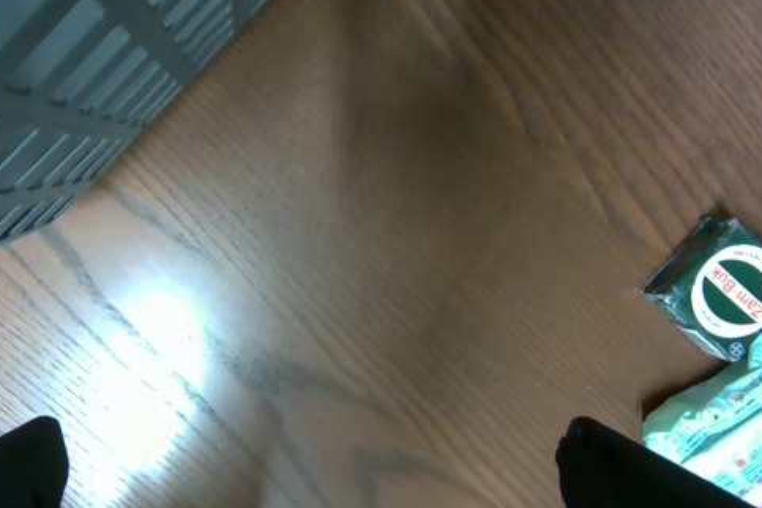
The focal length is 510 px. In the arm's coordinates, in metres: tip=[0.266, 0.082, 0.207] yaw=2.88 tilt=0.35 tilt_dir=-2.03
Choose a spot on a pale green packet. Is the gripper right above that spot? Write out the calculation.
Pale green packet: pixel (717, 406)
Where the gripper would land: (282, 281)
Error right in the image: about 0.261 m
Error up in the image: about -0.072 m
Image right, in the arm's axes = (cos(yaw), sin(yaw)) = (cos(2.88), sin(2.88)) = (-0.966, 0.259)
Image up, in the arm's axes = (-sin(yaw), cos(yaw)) = (-0.259, -0.966)
Move = error right * image right + error up * image up = 0.261 * (-0.966, 0.259) + (-0.072) * (-0.259, -0.966) = (-0.233, 0.137) m
Goal = tip + move = (0.266, 0.082) + (-0.233, 0.137) = (0.033, 0.219) m
Length of the move = sqrt((-0.233)^2 + 0.137^2) = 0.270 m
Lined up (within 0.02 m)? 0.270 >= 0.02, so no
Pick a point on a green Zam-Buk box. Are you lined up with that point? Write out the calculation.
Green Zam-Buk box: pixel (723, 284)
Where the gripper would land: (282, 281)
Error right in the image: about 0.257 m
Error up in the image: about 0.002 m
Image right, in the arm's axes = (cos(yaw), sin(yaw)) = (cos(2.88), sin(2.88)) = (-0.966, 0.259)
Image up, in the arm's axes = (-sin(yaw), cos(yaw)) = (-0.259, -0.966)
Move = error right * image right + error up * image up = 0.257 * (-0.966, 0.259) + 0.002 * (-0.259, -0.966) = (-0.249, 0.065) m
Goal = tip + move = (0.266, 0.082) + (-0.249, 0.065) = (0.017, 0.147) m
Length of the move = sqrt((-0.249)^2 + 0.065^2) = 0.257 m
Lined up (within 0.02 m)? 0.257 >= 0.02, so no
